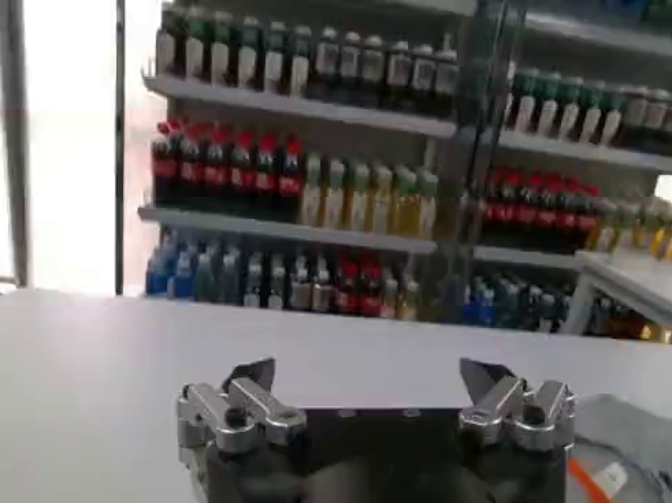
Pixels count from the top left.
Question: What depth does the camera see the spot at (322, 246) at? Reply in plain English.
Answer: From where the picture was taken, the spot at (322, 246) is about 1.60 m away.

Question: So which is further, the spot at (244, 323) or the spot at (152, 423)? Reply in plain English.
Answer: When the spot at (244, 323) and the spot at (152, 423) are compared by camera distance, the farther is the spot at (244, 323).

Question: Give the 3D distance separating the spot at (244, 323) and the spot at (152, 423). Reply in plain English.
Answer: The vector from the spot at (244, 323) to the spot at (152, 423) has a length of 0.20 m.

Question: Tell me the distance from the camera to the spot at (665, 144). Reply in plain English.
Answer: The distance between the lens and the spot at (665, 144) is 1.46 m.

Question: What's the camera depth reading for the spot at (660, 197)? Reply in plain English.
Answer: The distance between the lens and the spot at (660, 197) is 1.68 m.

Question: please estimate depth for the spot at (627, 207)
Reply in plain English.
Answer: Relative to the camera, the spot at (627, 207) sits at a depth of 1.47 m.

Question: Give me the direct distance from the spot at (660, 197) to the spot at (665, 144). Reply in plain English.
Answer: The distance from the spot at (660, 197) to the spot at (665, 144) is 0.31 m.

